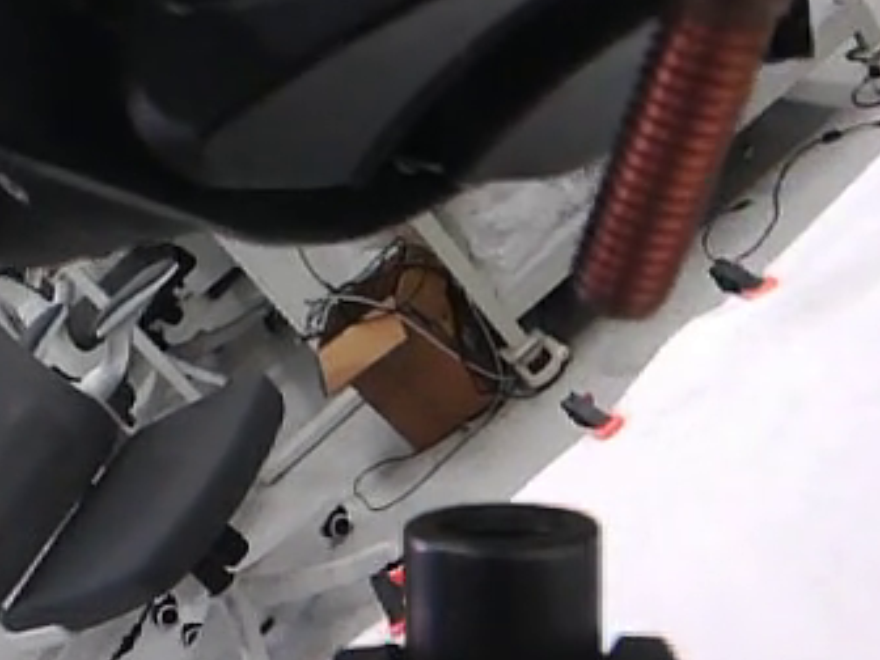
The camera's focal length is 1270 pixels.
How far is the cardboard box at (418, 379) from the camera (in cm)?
268.7
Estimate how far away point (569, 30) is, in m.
0.120
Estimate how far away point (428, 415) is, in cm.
262.2
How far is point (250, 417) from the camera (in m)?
2.216
